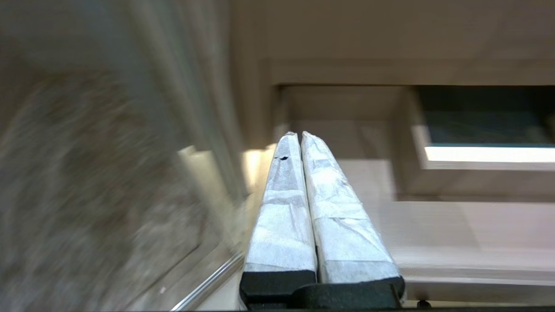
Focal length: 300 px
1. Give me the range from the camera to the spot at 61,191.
83.4 centimeters
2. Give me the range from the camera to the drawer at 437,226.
56.8 centimeters
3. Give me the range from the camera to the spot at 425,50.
46.4 centimeters
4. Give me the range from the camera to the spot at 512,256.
54.2 centimeters
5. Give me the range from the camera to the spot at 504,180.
52.2 centimeters
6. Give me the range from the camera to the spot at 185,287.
69.9 centimeters
